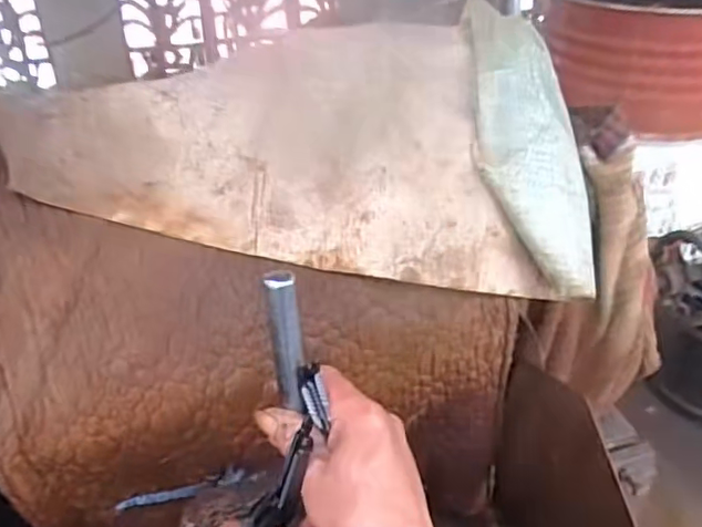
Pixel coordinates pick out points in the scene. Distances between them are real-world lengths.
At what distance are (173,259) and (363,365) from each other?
17.5 centimetres

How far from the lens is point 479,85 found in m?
0.509

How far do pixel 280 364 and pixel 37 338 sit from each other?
159 mm

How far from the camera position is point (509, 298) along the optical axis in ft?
1.745

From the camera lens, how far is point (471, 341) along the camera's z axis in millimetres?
548

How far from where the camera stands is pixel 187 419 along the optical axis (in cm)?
45.9

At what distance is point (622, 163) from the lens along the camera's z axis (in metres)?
0.535

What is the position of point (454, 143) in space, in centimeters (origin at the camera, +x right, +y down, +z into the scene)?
(8.3, -9.7, 50.2)

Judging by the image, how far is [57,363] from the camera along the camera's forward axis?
16.07 inches

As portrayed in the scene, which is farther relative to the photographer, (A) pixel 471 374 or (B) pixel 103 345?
(A) pixel 471 374

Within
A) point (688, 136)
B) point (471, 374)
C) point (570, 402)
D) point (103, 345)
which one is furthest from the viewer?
point (688, 136)

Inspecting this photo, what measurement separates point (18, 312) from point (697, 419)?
184.1 cm

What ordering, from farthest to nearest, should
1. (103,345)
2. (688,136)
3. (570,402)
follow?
1. (688,136)
2. (570,402)
3. (103,345)

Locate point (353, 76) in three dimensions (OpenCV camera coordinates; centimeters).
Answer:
(0.2, -15.2, 50.8)

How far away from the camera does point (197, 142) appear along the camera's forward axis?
0.459m

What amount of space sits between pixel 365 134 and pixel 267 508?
0.289 metres

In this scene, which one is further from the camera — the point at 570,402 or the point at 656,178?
the point at 656,178

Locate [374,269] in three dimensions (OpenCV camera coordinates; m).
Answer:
(0.018, 0.005, 0.471)

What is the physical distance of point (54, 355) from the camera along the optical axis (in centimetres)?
40.7

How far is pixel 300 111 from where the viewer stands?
48.3 centimetres

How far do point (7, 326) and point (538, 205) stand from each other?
39.1 cm

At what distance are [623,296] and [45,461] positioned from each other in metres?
0.526

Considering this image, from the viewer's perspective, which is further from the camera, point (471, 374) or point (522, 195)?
point (471, 374)
